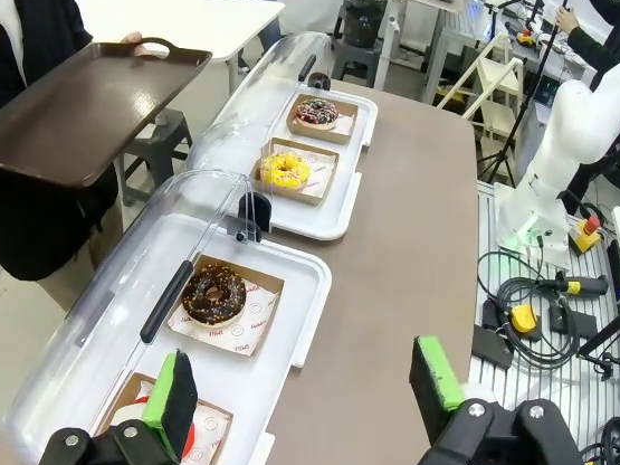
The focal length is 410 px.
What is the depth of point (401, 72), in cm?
285.5
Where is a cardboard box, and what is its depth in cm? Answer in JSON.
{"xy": [349, 110], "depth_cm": 88.6}
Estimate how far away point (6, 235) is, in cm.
60.6
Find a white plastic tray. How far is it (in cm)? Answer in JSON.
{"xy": [241, 383], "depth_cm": 51.2}
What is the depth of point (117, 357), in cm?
52.8
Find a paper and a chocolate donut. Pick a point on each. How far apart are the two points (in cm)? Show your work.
Paper: pixel (239, 338), depth ≈ 55.4 cm
Chocolate donut: pixel (215, 293), depth ≈ 57.2 cm
Offset in the image plane ≈ 7.1 cm
Depth offset = 57.2 − 55.4 = 1.8 cm
Distance = √(offset in the image plane² + depth offset²) = √(7.1² + 1.8²) = 7.3 cm
